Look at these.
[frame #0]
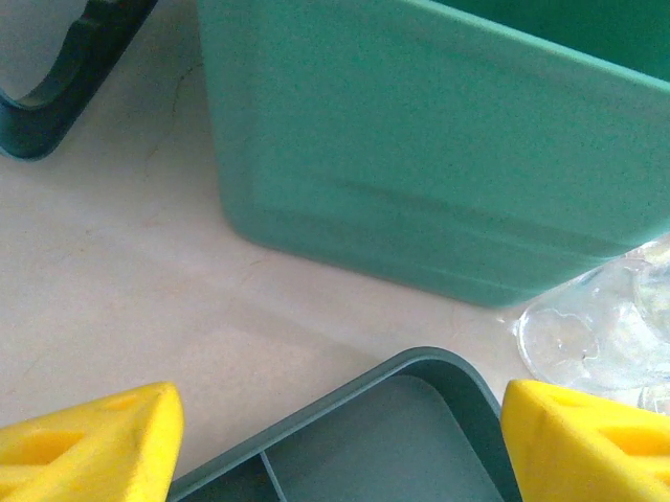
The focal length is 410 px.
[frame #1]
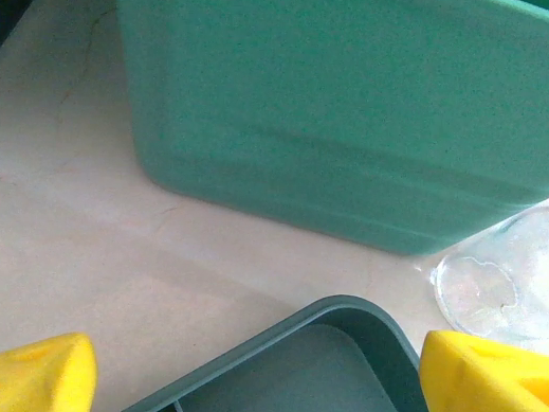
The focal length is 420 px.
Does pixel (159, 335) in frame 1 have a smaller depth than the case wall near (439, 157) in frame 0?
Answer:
no
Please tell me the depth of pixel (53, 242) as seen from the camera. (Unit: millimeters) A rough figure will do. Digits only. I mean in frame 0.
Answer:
161
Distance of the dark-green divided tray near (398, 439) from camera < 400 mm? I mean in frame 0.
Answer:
yes
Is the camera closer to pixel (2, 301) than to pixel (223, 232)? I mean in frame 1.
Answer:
yes
